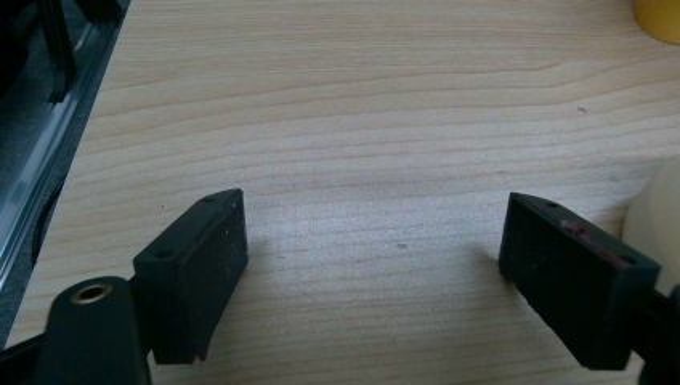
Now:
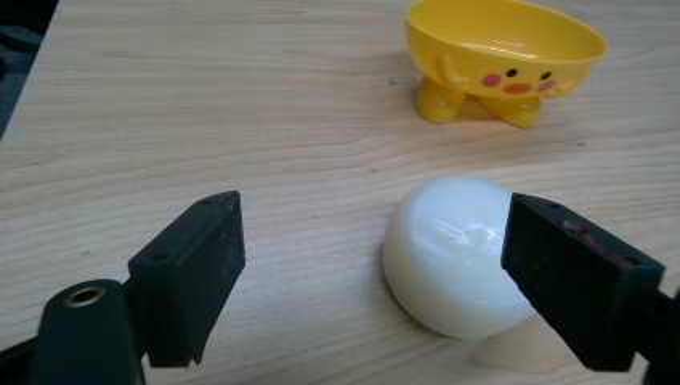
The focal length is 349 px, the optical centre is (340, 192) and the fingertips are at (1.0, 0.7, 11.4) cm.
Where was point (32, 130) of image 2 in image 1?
[143, 43]
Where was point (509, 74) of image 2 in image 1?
out of view
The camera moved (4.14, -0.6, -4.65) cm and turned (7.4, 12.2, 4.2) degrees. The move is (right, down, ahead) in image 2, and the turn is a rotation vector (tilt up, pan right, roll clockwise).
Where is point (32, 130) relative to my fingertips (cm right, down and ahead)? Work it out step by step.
In image 1: (143, 43)
Lens distortion: small
Corrected for the turn = (143, 43) rotated by (-7.4, -12.2, -4.2) degrees = (32, 94)
Disparity in y = 94 - 130 = -36 px
Pixels from centre = 94 - 192 = -98 px
Depth = (focal length * move down - pixels from centre * move ahead) / disparity = (349 * (-0.6) - (-98) * (-4.65)) / (-36) = (-209.4 - 455.7) / (-36) = -665.1 / (-36) = 18.5 cm
Right of the camera ≈ -16.5 cm
Down from the camera ≈ -3.3 cm
From the fingertips = (right, down, depth) - fingertips = (-16.5, -3.3, 18.5) - (1.0, 0.7, 11.4) = (-17.5, -4.0, 7.1) cm
Between the fingers? no
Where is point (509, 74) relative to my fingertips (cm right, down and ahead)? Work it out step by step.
In image 1: out of view, so can't triangulate
Estimated depth ≈ 19.0 cm
Right of the camera = (x - centre x) * depth / focal length = (509 - 340) * 19.0 / 349 = 9.2 cm
Down from the camera = (y - centre y) * depth / focal length = (74 - 192) * 19.0 / 349 = -6.4 cm
From the fingertips = (right, down, depth) - fingertips = (9.2, -6.4, 19.0) - (1.0, 0.7, 11.4) = (8.2, -7.1, 7.6) cm
Between the fingers? no
